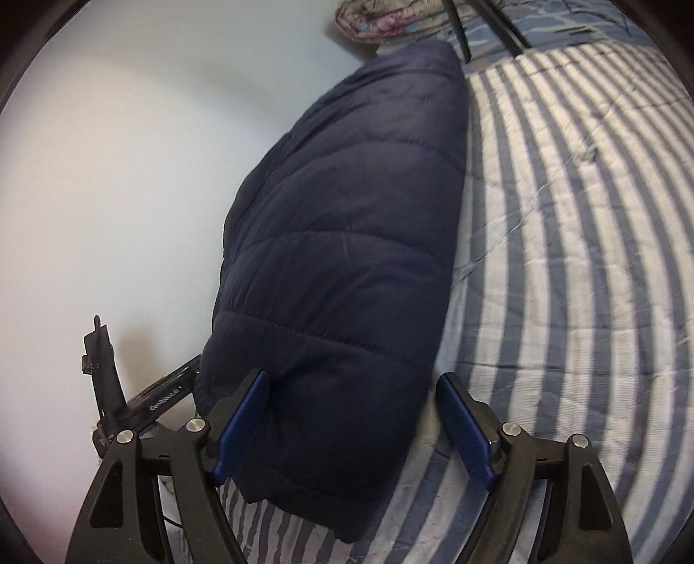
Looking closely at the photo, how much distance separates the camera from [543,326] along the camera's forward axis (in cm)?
7.7

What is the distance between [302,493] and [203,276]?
36.8 centimetres

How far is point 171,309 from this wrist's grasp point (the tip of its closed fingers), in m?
0.345

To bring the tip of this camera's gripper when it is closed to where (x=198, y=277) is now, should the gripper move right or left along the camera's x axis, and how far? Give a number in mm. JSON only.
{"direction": "left", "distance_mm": 236}

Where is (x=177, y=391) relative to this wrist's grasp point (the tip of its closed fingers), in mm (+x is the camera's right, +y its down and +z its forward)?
(-163, 50, 76)

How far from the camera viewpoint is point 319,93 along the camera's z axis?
1.695 feet

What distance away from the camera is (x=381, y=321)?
0.097m

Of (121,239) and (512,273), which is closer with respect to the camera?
(512,273)

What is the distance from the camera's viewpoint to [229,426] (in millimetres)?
75

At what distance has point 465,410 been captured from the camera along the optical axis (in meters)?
0.078

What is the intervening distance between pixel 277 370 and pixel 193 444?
0.056 metres

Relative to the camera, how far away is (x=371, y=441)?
9.0 centimetres

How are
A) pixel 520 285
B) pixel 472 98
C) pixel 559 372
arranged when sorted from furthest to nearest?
pixel 472 98 > pixel 520 285 > pixel 559 372

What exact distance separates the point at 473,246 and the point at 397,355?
65mm

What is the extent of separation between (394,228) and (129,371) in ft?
1.368

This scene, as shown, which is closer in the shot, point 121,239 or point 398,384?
point 398,384

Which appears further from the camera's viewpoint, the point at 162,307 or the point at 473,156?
the point at 162,307

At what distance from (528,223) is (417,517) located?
0.132m

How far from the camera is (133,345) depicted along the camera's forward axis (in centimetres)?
29.9

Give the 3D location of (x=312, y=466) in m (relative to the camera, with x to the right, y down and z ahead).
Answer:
(-0.015, 0.071, 0.098)

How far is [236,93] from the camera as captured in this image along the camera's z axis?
1.266ft

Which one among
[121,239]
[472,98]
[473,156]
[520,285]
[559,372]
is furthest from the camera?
[121,239]

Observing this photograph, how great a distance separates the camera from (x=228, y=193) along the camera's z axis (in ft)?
1.315

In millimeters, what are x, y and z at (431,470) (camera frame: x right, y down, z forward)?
(32, 65, 84)

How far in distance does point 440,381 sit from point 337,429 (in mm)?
44

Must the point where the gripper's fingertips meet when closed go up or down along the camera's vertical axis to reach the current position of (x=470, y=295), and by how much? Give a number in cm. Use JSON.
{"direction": "up", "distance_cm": 3.9}

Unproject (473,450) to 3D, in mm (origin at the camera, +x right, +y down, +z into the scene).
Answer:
(39, 47, 67)
